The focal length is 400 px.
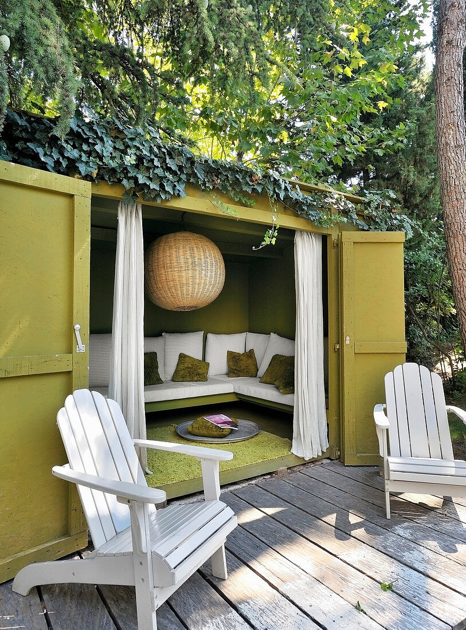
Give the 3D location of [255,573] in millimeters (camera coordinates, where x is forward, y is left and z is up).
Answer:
(2141, -123, -1386)

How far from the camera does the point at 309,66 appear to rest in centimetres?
428

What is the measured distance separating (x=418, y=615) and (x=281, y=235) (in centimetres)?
376

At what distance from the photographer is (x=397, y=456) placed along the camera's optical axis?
2.98 metres

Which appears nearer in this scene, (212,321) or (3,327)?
(3,327)

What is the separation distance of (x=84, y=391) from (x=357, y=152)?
423 cm

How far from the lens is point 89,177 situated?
102 inches

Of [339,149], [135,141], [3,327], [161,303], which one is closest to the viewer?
[3,327]

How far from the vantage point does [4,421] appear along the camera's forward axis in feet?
6.97

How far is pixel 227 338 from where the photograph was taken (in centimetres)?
600

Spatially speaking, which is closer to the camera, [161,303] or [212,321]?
[161,303]

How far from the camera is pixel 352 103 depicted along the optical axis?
163 inches

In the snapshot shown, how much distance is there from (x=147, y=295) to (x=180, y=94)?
8.93 feet

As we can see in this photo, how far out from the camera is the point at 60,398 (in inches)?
93.0

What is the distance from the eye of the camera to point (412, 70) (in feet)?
19.8

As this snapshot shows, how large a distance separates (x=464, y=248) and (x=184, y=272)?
112 inches

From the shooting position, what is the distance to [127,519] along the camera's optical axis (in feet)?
6.89

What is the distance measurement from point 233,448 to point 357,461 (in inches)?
46.3

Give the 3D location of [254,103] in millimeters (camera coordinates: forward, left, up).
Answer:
(3666, -200, 1942)

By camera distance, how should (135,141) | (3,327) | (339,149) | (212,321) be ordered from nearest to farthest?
(3,327)
(135,141)
(339,149)
(212,321)

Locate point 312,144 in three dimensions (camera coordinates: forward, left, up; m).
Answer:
(4.16, -0.83, 1.78)

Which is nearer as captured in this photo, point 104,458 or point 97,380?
point 104,458

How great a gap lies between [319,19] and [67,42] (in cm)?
257
